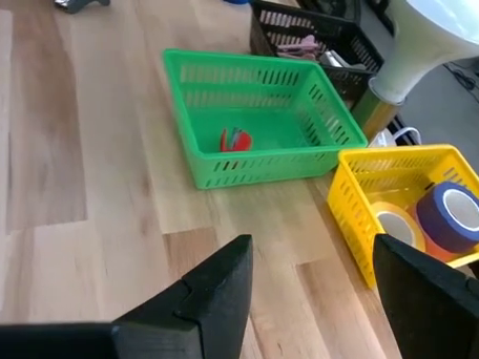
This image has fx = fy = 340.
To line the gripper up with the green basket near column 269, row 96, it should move 29 mm left and 24 mm up.
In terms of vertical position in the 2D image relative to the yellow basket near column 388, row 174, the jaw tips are further down.
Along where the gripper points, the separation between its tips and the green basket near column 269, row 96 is 255 mm.
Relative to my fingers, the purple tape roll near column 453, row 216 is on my right.
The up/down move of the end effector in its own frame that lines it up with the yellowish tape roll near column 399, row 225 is 75 mm down.
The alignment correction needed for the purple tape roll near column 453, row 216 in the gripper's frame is 128 mm right and 65 mm down.
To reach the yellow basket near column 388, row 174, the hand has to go right.
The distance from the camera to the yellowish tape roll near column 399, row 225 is 293 mm.
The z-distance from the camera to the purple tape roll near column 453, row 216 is 285 mm.
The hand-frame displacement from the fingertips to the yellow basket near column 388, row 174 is 86 mm right, 46 mm down and 216 mm forward.
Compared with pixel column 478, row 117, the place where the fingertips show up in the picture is lower.
